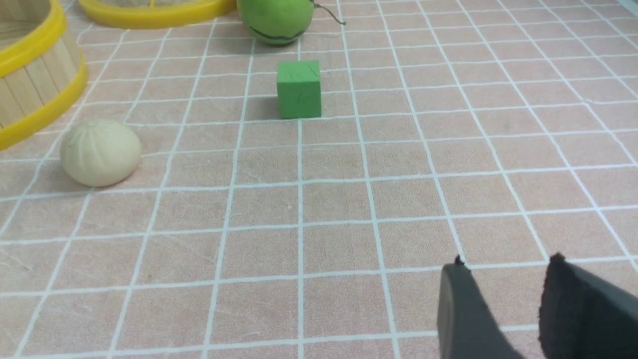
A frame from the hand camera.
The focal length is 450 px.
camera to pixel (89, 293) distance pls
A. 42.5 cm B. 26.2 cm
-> B
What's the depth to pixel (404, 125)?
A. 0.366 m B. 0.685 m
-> A
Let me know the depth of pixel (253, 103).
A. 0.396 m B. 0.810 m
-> A
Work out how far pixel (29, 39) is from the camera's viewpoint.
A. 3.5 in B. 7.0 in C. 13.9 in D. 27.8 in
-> C
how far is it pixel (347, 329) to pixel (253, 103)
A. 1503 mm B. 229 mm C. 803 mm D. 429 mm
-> B
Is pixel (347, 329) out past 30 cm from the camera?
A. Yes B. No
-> B
